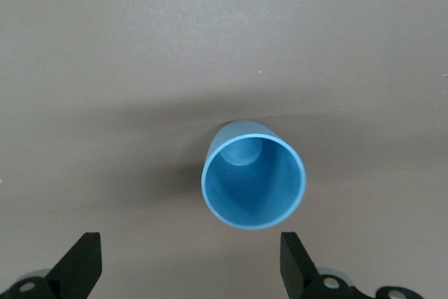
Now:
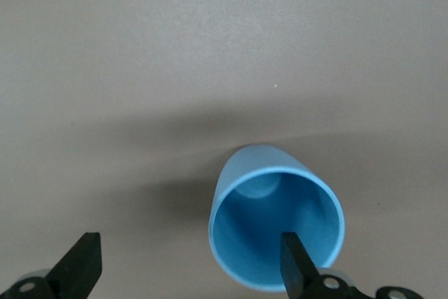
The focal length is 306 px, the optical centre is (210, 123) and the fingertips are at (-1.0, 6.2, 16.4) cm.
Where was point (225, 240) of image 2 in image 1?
[215, 194]
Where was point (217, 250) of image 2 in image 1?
[208, 199]
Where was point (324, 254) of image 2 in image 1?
[288, 204]
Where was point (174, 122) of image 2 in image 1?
[172, 101]
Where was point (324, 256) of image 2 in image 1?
[288, 205]
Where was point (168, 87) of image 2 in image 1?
[169, 70]
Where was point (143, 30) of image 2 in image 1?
[149, 20]
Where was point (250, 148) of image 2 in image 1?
[235, 124]
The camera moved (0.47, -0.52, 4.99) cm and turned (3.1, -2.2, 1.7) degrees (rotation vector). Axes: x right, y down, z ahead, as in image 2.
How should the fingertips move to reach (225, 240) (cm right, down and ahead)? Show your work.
Same point in image 1: (215, 194)
Lens distortion: small, but there's too little parallax to triangulate reliably
Depth by eye ≈ 21.7 cm
Right of the camera = (x − centre x) × depth ÷ focal length = (225 − 210) × 21.7 ÷ 306 = 1.1 cm
Down from the camera = (y − centre y) × depth ÷ focal length = (240 − 123) × 21.7 ÷ 306 = 8.3 cm
Offset = (right, down, depth) − fingertips = (1.1, 8.3, 21.7) − (-1.0, 6.2, 16.4) = (2.1, 2.1, 5.3) cm
Between the fingers? no
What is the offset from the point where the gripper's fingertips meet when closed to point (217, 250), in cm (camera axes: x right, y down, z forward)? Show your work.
Same point in image 1: (208, 199)
Lens distortion: small
Without the rotation = (208, 199) rotated by (-3.1, 2.2, -1.7) degrees = (222, 217)
Shift in y = 217 − 250 = -33 px
Pixels from centre = 217 − 123 = 94 px
Depth = (focal length × move down − pixels from centre × move ahead) ÷ shift = (306 × (-0.52) − 94 × 4.99) ÷ (-33) = (-159.12 − 469.06) ÷ (-33) = -628.18 ÷ (-33) = 19.0 cm
Right of the camera = (x − centre x) × depth ÷ focal length = (217 − 210) × 19.0 ÷ 306 = 0.4 cm
Down from the camera = (y − centre y) × depth ÷ focal length = (250 − 123) × 19.0 ÷ 306 = 7.9 cm
Offset = (right, down, depth) − fingertips = (0.4, 7.9, 19.0) − (-1.0, 6.2, 16.4) = (1.4, 1.7, 2.6) cm
Between the fingers? no
